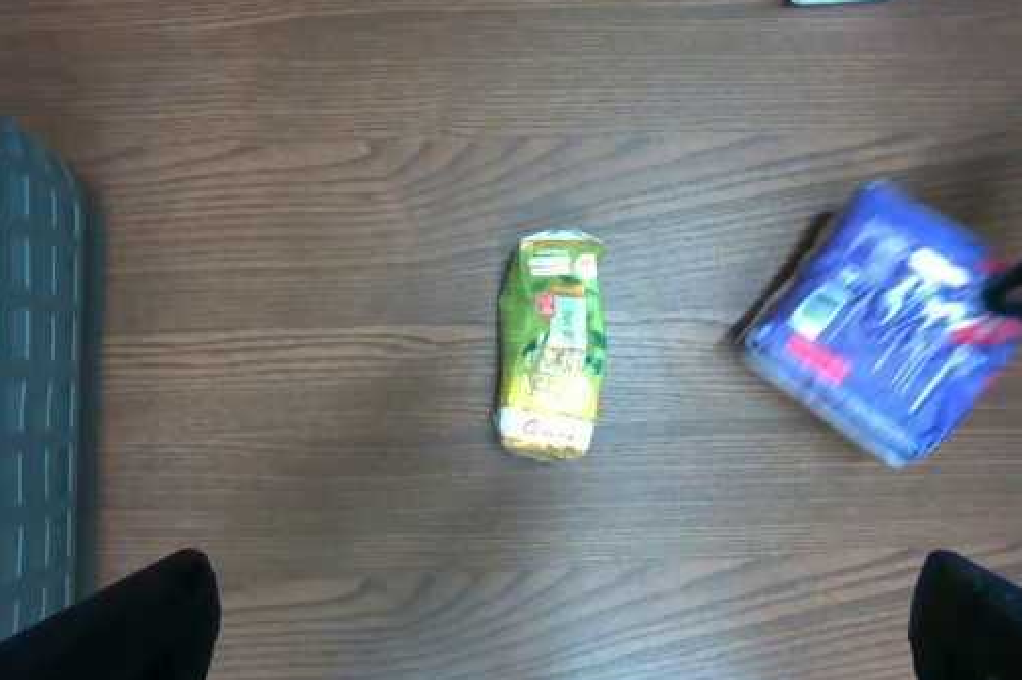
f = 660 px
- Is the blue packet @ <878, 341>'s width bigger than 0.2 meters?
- no
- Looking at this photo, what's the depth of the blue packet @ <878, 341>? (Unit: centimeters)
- approx. 37.2 centimeters
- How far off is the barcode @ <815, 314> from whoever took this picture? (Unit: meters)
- approx. 0.376 meters
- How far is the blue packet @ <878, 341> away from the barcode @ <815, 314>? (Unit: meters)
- approx. 0.038 meters
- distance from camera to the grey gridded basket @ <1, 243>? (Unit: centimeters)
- approx. 32.8 centimeters
